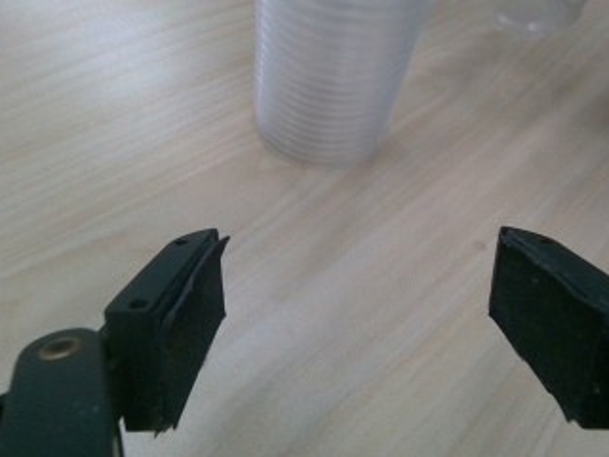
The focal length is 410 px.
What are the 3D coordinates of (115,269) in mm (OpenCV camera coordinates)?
(-77, 17, 171)

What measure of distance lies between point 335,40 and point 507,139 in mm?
141

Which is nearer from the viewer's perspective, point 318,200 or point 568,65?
point 318,200

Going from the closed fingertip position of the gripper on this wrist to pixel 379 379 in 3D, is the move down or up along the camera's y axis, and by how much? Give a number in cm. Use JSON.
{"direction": "down", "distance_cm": 5.1}

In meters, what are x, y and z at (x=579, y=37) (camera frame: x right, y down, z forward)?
(0.216, -0.150, 0.314)

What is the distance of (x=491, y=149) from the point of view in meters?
0.234

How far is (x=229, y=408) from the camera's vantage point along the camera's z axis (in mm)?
148

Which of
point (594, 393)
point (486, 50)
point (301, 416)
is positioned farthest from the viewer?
point (486, 50)

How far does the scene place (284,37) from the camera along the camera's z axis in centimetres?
15.8

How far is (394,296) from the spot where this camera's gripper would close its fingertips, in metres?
0.073

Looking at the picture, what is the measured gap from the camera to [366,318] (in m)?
0.171

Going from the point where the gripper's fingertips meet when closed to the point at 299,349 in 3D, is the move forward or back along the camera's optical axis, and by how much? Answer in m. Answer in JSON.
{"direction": "forward", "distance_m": 0.048}

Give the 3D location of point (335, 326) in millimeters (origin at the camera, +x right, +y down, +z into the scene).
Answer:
(13, 40, 168)

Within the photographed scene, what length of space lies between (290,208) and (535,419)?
0.134 metres

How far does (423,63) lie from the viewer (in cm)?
27.0

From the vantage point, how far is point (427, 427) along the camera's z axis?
151 mm

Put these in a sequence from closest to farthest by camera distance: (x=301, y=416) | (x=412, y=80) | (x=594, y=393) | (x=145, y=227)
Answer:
(x=594, y=393) → (x=301, y=416) → (x=145, y=227) → (x=412, y=80)

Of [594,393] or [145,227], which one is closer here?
[594,393]

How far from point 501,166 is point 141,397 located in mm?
218

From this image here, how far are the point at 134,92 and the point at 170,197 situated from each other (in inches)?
2.92

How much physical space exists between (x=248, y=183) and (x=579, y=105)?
0.746 ft

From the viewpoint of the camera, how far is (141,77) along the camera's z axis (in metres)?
0.233

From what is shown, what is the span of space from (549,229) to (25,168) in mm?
255

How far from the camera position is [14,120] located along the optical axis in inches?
8.11

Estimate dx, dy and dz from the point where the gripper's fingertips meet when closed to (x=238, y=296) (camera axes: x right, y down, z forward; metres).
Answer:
(-0.040, 0.020, 0.057)

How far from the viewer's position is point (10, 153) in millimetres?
195

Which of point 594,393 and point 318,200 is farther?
point 318,200
